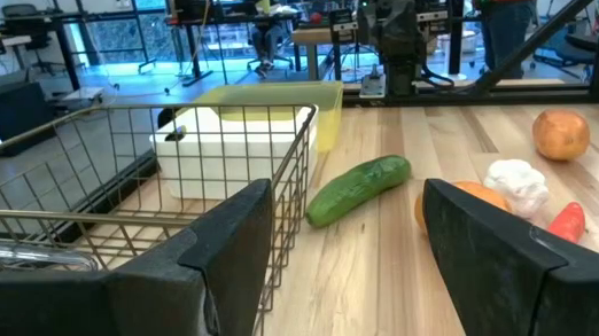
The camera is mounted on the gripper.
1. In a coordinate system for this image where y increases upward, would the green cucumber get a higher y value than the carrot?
yes
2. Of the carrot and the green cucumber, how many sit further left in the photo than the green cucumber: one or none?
none
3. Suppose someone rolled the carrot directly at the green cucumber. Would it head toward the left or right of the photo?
left
